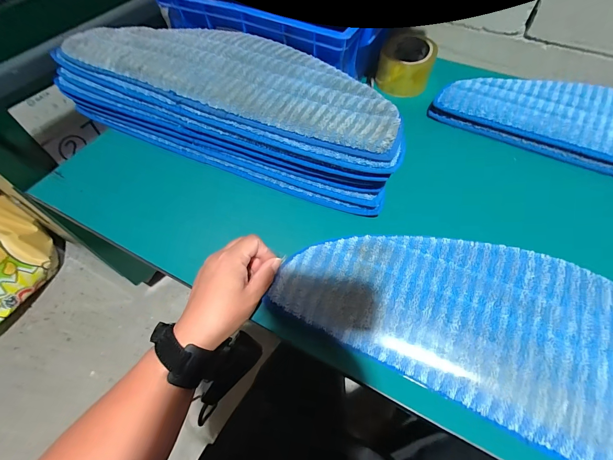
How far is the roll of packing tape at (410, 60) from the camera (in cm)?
53.5
